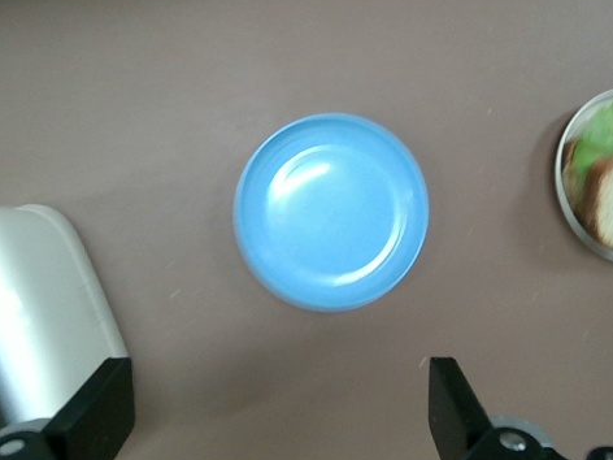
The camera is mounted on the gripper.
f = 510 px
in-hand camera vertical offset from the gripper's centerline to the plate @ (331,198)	up: 0.9cm
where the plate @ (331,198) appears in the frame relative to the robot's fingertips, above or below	above
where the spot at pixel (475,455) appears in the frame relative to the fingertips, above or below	below
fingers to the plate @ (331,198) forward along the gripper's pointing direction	37.3cm
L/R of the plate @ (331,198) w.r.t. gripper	right
